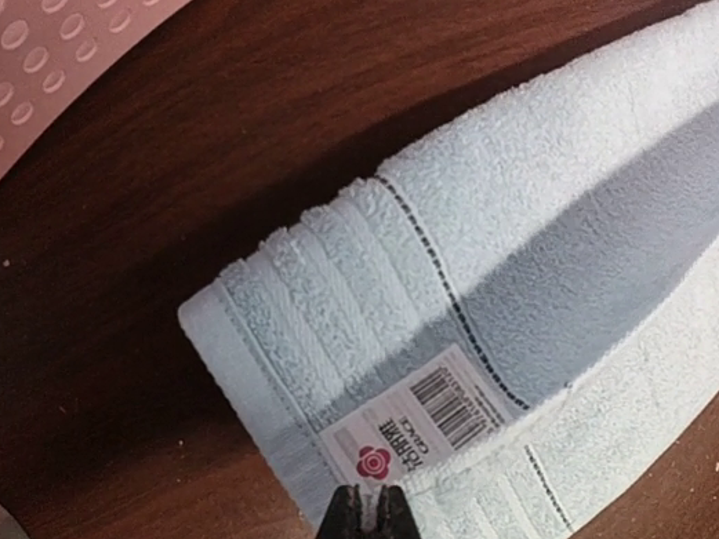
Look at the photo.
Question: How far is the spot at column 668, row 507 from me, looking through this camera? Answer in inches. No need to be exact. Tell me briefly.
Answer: Approximately 7in.

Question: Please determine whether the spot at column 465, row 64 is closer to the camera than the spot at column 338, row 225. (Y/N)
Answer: N

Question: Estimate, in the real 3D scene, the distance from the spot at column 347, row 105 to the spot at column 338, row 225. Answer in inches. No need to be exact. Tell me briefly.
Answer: 2in or so.

